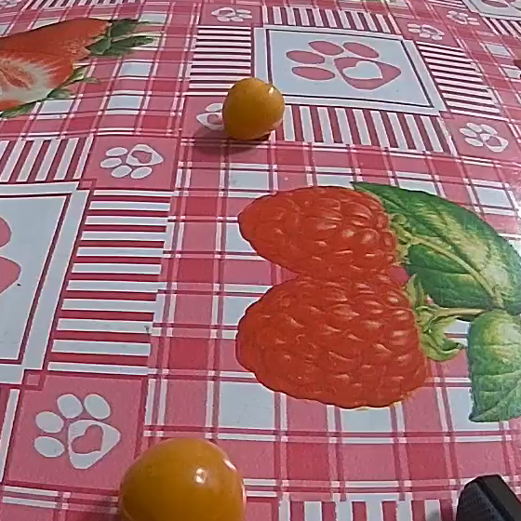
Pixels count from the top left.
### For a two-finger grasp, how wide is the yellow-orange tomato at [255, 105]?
20 mm

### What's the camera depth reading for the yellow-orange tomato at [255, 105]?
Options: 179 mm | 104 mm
179 mm

